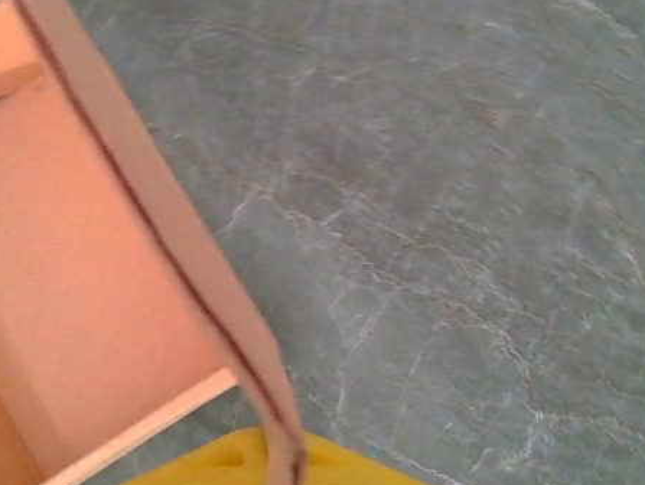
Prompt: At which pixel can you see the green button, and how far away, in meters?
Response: Green button not found

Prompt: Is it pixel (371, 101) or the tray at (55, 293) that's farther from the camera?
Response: Pixel (371, 101)

